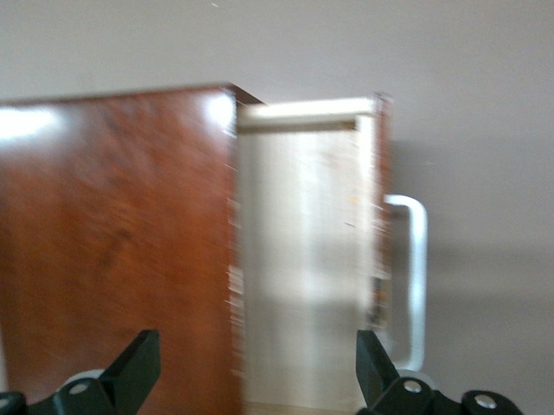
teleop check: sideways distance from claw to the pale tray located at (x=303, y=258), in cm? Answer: Roughly 3.2 centimetres to the right for the pale tray located at (x=303, y=258).
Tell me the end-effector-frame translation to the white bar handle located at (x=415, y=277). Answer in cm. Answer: The TCP reaches the white bar handle located at (x=415, y=277) after a tool-frame translation of 18.5 centimetres to the right, 4.6 centimetres down and 26.3 centimetres forward.
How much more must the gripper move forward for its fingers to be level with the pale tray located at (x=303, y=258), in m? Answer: Around 0.155 metres to go.
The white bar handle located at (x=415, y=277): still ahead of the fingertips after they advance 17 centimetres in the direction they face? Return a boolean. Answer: true
